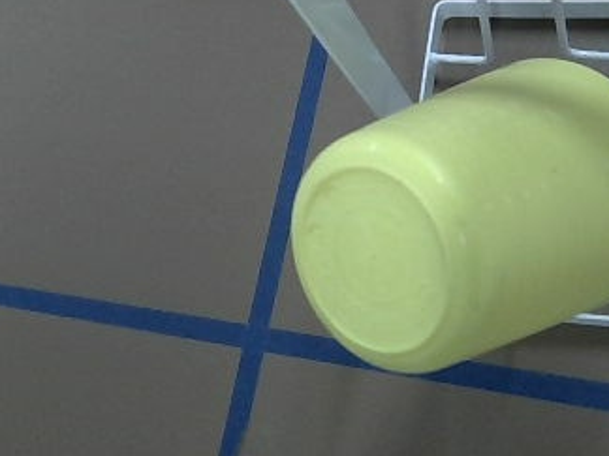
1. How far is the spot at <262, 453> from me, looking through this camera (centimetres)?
35.7
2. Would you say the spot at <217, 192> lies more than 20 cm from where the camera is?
yes
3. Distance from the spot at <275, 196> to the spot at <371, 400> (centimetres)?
9.8
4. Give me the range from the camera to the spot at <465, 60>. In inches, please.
14.0
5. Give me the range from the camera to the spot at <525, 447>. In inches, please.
12.7
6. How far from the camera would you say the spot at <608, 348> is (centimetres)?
31.9
